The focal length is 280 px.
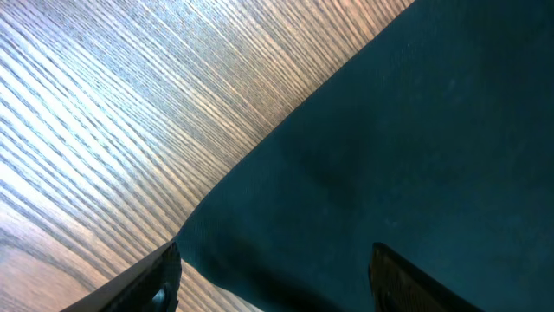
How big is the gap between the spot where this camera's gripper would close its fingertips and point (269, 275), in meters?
0.11

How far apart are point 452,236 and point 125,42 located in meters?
0.23

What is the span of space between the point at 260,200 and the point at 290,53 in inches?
3.45

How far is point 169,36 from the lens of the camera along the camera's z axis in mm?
143

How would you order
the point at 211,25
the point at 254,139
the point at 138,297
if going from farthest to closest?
1. the point at 254,139
2. the point at 211,25
3. the point at 138,297

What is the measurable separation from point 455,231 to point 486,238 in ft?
0.08

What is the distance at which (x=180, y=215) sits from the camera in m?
0.18

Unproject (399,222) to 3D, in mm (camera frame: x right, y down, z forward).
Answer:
(81, 44, 187)

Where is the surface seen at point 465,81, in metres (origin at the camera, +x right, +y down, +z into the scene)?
(0.107, -0.043, 0.159)

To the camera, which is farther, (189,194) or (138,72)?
(189,194)

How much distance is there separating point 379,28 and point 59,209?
0.21m

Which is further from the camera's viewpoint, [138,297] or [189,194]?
[189,194]

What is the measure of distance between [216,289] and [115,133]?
0.405 ft

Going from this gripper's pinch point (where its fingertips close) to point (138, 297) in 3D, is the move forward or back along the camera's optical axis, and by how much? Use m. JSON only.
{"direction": "back", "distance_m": 0.027}

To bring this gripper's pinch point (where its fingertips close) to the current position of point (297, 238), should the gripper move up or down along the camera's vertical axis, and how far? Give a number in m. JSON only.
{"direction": "down", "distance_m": 0.020}

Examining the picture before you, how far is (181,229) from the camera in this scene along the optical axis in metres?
0.18

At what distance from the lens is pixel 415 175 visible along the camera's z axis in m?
0.18

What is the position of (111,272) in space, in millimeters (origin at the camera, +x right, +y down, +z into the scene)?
(-111, 78, 186)

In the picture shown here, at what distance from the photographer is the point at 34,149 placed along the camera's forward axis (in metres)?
0.16

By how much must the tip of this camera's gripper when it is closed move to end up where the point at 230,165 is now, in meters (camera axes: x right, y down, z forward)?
(-0.027, -0.029, 0.072)

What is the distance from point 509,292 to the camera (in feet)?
0.70

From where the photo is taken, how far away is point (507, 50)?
6.10 inches

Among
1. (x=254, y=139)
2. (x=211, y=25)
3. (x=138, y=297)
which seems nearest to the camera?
(x=138, y=297)

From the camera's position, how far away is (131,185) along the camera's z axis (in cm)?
16.7

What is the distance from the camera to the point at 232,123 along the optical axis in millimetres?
159

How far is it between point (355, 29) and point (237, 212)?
0.409 ft

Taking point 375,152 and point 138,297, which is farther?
point 375,152
